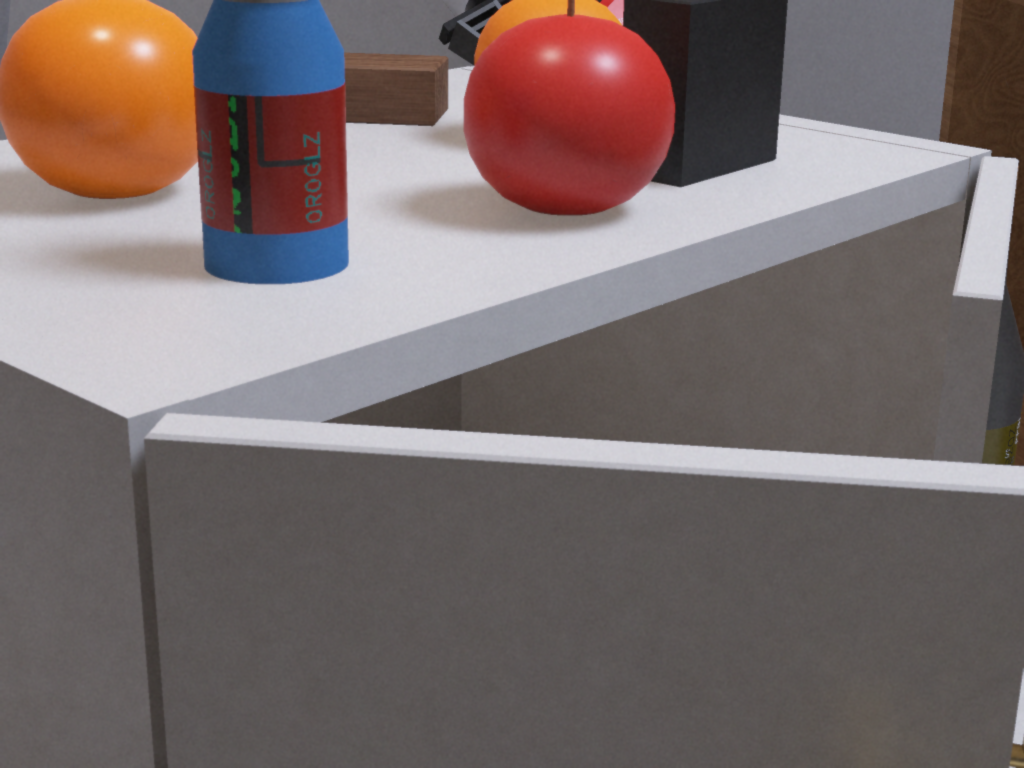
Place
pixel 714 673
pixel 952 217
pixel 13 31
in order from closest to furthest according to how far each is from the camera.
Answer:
1. pixel 714 673
2. pixel 952 217
3. pixel 13 31

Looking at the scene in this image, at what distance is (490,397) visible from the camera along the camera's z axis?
0.861m

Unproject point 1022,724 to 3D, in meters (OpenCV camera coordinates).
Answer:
(0.226, 0.151, 0.705)

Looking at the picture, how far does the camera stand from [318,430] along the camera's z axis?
1.174ft

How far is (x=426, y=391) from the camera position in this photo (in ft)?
2.807

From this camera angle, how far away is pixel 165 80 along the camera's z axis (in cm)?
52.1

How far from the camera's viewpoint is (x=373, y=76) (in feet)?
2.205

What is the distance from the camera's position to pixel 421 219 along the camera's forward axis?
20.96 inches

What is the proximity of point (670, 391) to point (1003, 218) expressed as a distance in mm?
253

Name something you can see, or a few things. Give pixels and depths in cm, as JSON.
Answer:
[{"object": "block", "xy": [396, 88], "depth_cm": 67.3}]

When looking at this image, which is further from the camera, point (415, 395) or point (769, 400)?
point (415, 395)

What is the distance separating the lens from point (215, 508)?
0.359 m

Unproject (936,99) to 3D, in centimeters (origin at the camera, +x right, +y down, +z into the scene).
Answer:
(109.7, -73.5, 411.6)

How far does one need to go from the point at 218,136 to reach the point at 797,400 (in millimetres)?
353

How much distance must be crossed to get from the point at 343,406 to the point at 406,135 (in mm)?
270

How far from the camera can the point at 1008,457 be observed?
2.415ft

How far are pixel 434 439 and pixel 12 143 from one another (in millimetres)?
252

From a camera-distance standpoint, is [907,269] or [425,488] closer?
[425,488]
